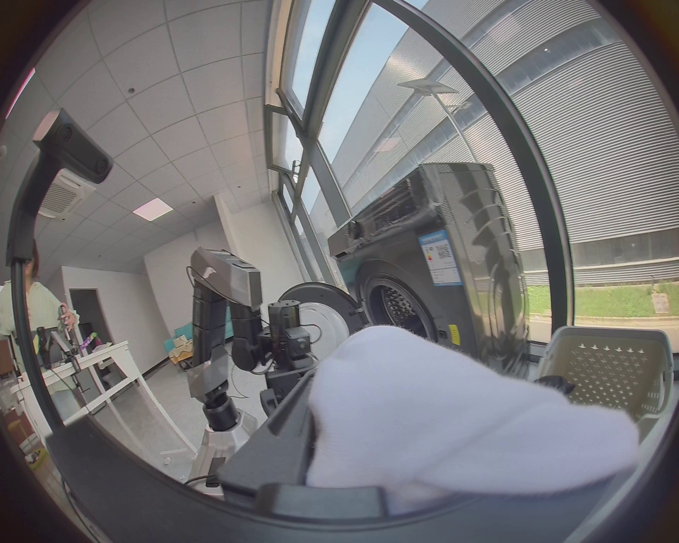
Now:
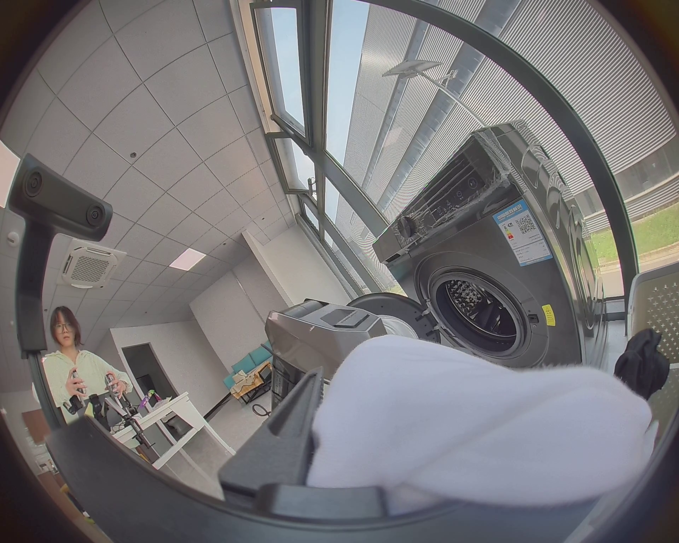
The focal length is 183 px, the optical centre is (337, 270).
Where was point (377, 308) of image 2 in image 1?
[317, 296]
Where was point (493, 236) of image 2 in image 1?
[417, 255]
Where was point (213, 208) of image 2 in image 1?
[192, 164]
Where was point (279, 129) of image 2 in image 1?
[279, 104]
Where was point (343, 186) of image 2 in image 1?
[323, 177]
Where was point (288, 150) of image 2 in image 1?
[282, 127]
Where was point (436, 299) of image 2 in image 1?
[370, 300]
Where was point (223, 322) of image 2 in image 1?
[174, 282]
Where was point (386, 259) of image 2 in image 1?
[336, 255]
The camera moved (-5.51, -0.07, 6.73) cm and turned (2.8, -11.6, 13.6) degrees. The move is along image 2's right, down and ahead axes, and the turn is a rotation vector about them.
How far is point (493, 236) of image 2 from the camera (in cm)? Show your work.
Same point in image 1: (417, 255)
Lens distortion: too large to triangulate
Depth ≈ 27.7 cm
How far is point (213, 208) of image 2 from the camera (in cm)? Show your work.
Same point in image 1: (192, 164)
Lens distortion: too large to triangulate
Depth ≈ 261.4 cm
